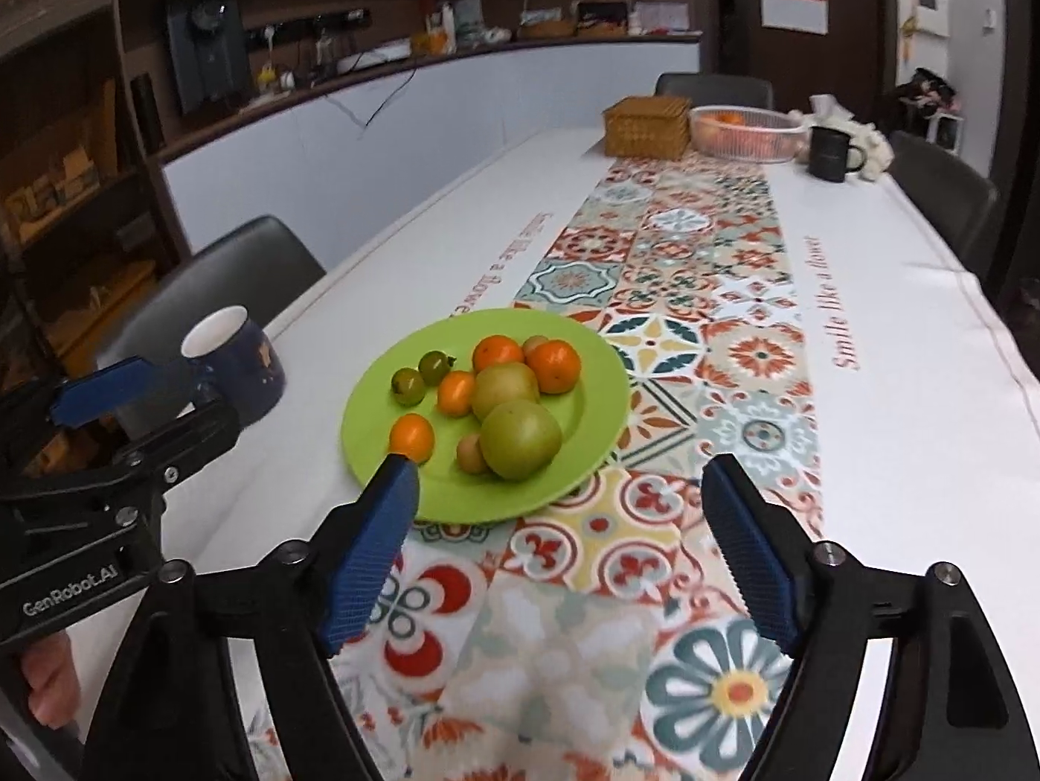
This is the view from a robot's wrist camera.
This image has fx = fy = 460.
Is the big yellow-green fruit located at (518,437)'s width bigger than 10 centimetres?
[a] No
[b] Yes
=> a
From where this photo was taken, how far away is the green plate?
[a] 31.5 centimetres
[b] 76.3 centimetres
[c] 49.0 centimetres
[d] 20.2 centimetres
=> a
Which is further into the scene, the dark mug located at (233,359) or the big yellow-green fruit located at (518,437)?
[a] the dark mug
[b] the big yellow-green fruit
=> a
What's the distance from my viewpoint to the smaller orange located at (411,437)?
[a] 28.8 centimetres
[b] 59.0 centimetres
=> a
